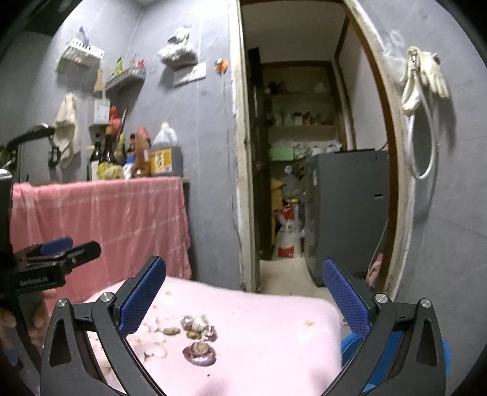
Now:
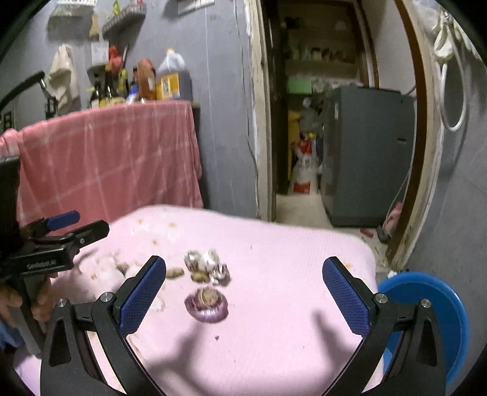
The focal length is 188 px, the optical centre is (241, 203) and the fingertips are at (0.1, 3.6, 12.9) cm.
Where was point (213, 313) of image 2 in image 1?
[205, 359]
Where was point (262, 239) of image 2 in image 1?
[244, 306]
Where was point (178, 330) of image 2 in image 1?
[177, 370]
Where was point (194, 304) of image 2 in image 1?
[190, 353]
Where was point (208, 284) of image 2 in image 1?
[200, 339]
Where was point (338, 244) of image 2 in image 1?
[307, 307]
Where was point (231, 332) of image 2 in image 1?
[219, 372]
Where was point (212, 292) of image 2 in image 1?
[204, 345]
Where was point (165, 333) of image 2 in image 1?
[167, 371]
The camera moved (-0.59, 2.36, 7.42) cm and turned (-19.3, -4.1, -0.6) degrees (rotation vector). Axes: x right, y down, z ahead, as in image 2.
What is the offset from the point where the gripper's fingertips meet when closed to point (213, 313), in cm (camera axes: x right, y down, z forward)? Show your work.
Match in image 1: (205, 359)
Lens distortion: too large to triangulate
Estimated depth ≈ 15.3 cm
Right of the camera ≈ -2.7 cm
Down from the camera ≈ 10.3 cm
From the fingertips = (right, down, depth) - fingertips = (-2.7, 10.3, 15.3) - (0.1, 3.6, 12.9) = (-2.8, 6.7, 2.4) cm
Between the fingers? no
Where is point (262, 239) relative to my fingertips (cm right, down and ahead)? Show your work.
Match in image 1: (244, 306)
Lens distortion: too large to triangulate
Estimated depth ≈ 26.6 cm
Right of the camera ≈ 3.1 cm
Down from the camera ≈ 5.2 cm
From the fingertips = (right, down, depth) - fingertips = (3.1, 5.2, 26.6) - (0.1, 3.6, 12.9) = (3.0, 1.6, 13.7) cm
Between the fingers? no
